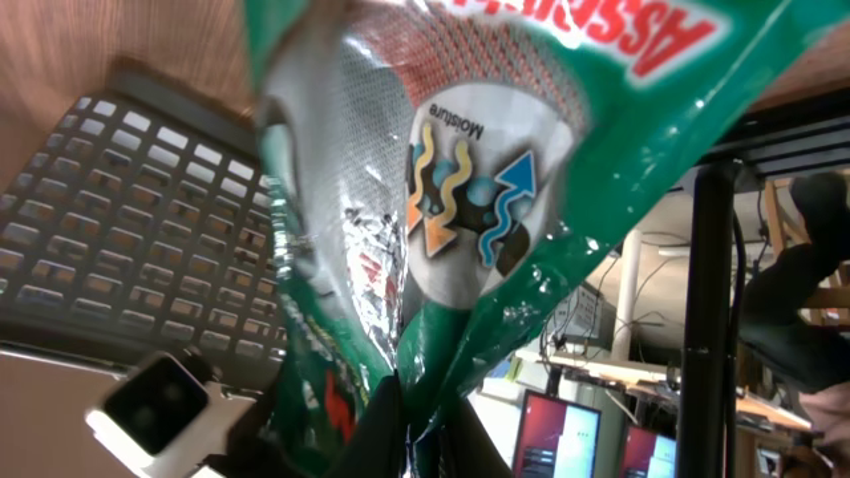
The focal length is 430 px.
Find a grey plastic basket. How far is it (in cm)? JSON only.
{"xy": [137, 270], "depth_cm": 39.4}
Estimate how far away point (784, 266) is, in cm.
110.1
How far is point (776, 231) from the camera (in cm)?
118.6
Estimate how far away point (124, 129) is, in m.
0.42
